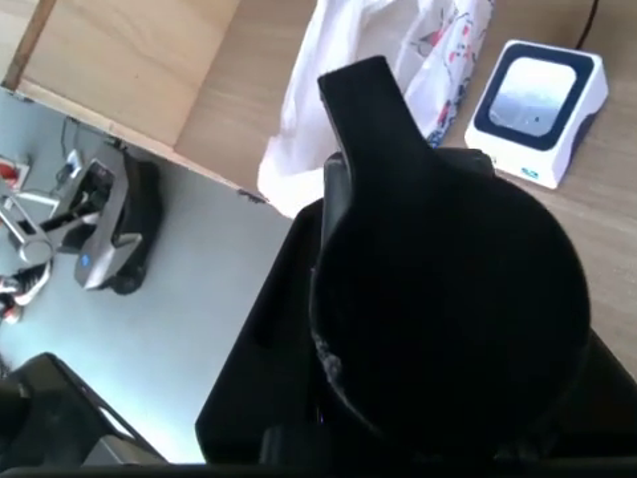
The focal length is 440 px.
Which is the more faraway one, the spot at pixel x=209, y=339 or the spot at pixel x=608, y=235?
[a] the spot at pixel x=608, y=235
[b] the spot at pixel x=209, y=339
b
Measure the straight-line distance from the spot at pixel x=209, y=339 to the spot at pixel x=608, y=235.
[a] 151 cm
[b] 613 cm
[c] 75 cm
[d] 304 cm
a
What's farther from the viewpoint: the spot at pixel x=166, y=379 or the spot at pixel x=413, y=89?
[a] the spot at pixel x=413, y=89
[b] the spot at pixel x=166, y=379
b
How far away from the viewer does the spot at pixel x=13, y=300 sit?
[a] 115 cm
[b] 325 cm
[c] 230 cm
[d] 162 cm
c
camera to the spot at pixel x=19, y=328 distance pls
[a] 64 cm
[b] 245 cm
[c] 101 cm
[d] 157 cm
b
